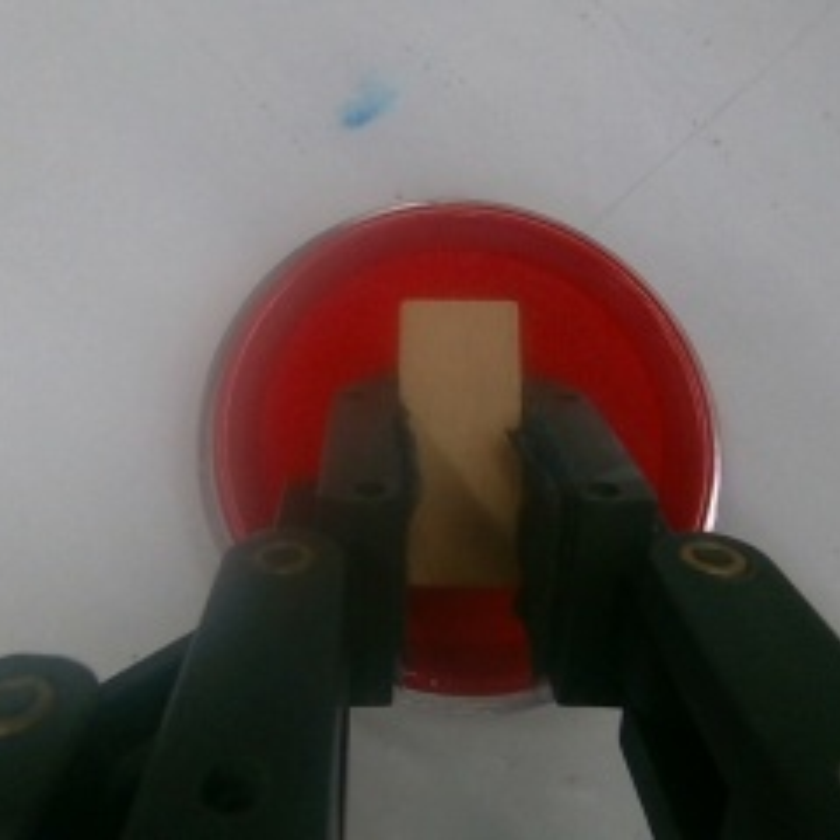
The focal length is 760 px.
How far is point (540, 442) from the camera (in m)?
0.09
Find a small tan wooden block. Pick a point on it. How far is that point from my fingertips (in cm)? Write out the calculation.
Where the fingertips would meet: pixel (450, 464), depth ≈ 11.2 cm
Small tan wooden block: pixel (460, 334), depth ≈ 9.3 cm
Forward = object depth - fingertip depth = 9.3 - 11.2 = -1.9 cm
Right of the fingertips ≈ 0.0 cm
Down from the fingertips ≈ -1.7 cm
Total distance = √(forward² + right² + down²) = √((-1.9)² + 0.0² + (-1.7)²) = 2.5 cm
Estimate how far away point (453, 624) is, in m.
0.10
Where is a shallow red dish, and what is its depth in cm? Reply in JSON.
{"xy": [456, 253], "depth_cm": 12.4}
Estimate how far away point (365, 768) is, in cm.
11.6
